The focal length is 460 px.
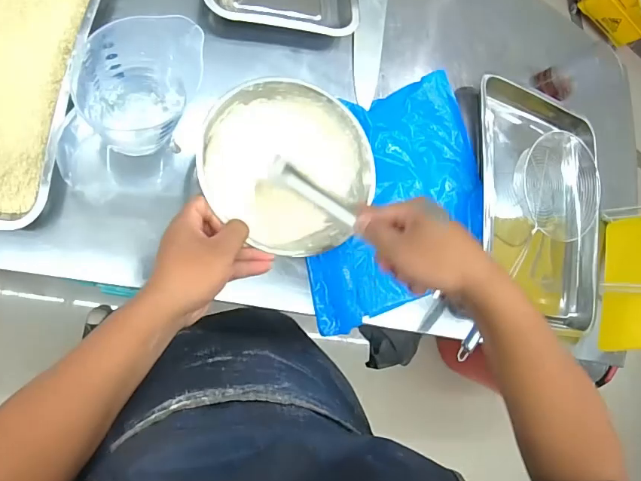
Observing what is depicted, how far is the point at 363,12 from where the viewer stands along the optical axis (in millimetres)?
626

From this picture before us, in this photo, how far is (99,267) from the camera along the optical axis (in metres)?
0.500

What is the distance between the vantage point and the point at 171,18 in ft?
1.302

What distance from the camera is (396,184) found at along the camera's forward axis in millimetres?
605

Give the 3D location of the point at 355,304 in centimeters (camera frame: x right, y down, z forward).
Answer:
(4.3, 7.8, 56.4)

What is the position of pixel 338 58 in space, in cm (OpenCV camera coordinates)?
(3.1, -25.4, 61.0)

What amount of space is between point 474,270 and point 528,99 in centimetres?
58.8

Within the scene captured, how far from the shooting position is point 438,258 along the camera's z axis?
14.48 inches

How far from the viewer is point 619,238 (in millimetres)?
752

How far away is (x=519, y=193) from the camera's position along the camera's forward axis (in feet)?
2.320

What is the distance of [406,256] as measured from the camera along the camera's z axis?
38.7cm

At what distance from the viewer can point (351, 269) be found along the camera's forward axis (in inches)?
22.27

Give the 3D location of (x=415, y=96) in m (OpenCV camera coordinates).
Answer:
(0.137, -0.206, 0.624)
